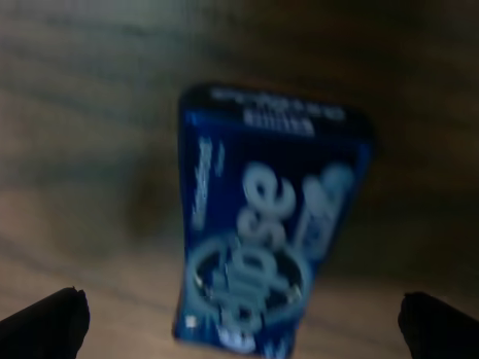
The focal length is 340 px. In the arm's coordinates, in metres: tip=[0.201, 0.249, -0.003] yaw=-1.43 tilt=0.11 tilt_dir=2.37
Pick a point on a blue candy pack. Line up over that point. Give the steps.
Blue candy pack: pixel (270, 256)
Spot straight below the gripper: (248, 291)
Gap right in the image ≈ 0.006 m
Gap up in the image ≈ 0.018 m
Image right, in the arm's axes = (cos(yaw), sin(yaw)) = (cos(-1.43), sin(-1.43)) = (0.140, -0.990)
Image up, in the arm's axes = (-sin(yaw), cos(yaw)) = (0.990, 0.140)
Move = gap right * image right + gap up * image up = 0.006 * (0.140, -0.990) + 0.018 * (0.990, 0.140) = (0.019, -0.003) m
New position = tip + move = (0.201, 0.249) + (0.019, -0.003) = (0.220, 0.246) m
Distance to move = sqrt(0.019^2 + (-0.003)^2) = 0.019 m
Lined up before moving (within 0.02 m)? 0.019 < 0.02, so yes
